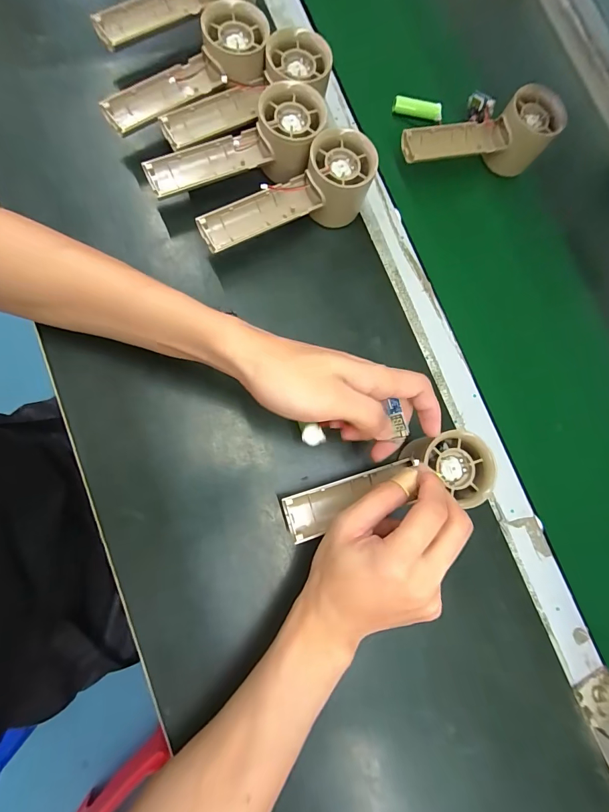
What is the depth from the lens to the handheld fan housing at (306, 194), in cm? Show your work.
Edge pixels: (212, 253), (372, 143)
Real span across the view: about 17.1 cm
Span in the image = sqrt((372 - 212)^2 + (253 - 143)^2) = 194 px
Focal length: about 370 px
Distance = focal length * real span / span in the image = 370 * 17.1 / 194 = 32.6 cm
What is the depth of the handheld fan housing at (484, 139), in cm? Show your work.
Edge pixels: (407, 163), (564, 106)
Real span across the view: about 17.2 cm
Span in the image = sqrt((564 - 407)^2 + (163 - 106)^2) = 167 px
Distance = focal length * real span / span in the image = 370 * 17.2 / 167 = 38.1 cm
